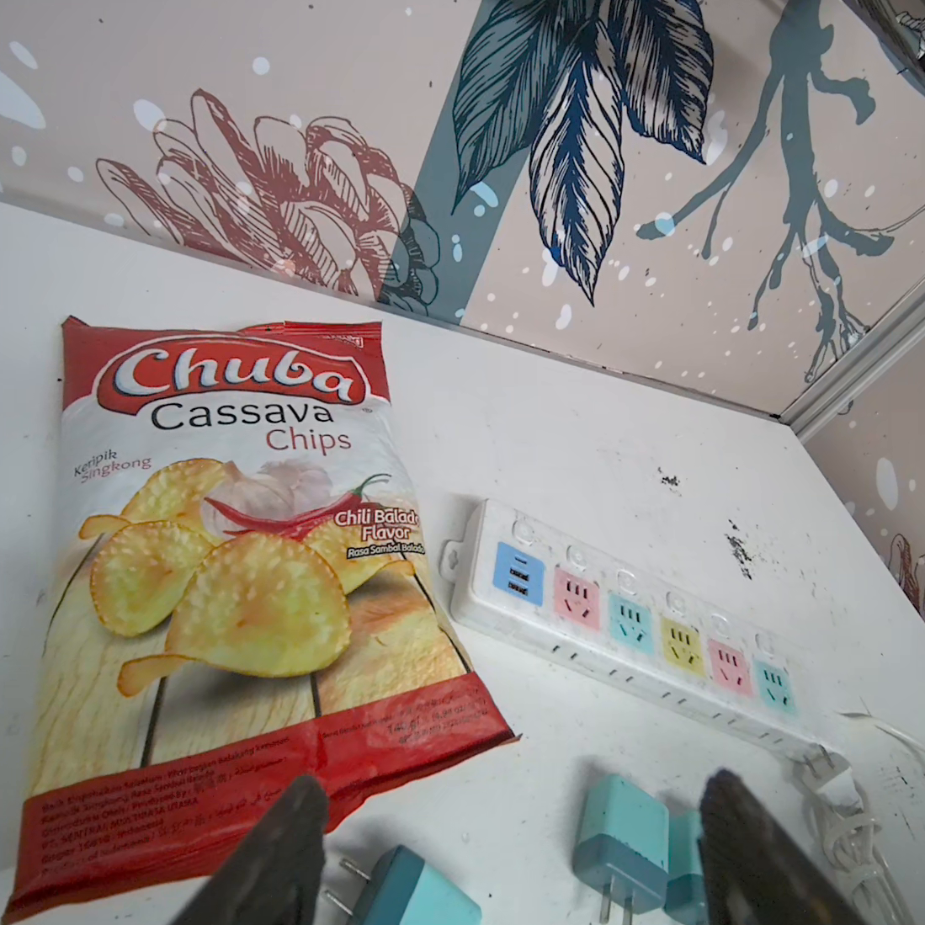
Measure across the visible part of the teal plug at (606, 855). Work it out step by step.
Actual span: about 4.7 cm
Edges: (573, 854), (667, 858)
Apparent span = sqrt((667 - 573)^2 + (858 - 854)^2) = 94 px
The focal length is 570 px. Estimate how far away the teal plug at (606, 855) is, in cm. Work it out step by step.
Distance = focal length * actual span / apparent span = 570 * 4.7 / 94 = 28.5 cm
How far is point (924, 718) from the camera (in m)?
0.53
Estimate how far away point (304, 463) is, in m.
0.29
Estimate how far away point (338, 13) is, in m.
0.39
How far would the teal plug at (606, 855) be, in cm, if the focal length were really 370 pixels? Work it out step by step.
Distance = focal length * actual span / apparent span = 370 * 4.7 / 94 = 18.5 cm
